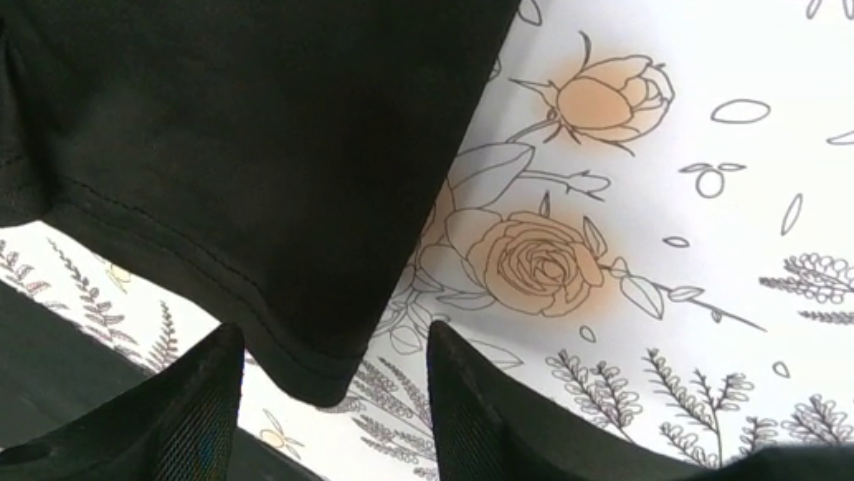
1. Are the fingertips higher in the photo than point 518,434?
Yes.
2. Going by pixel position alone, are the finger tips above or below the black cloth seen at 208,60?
The finger tips appear below the black cloth seen at 208,60 in the image.
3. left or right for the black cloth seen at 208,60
The black cloth seen at 208,60? left.
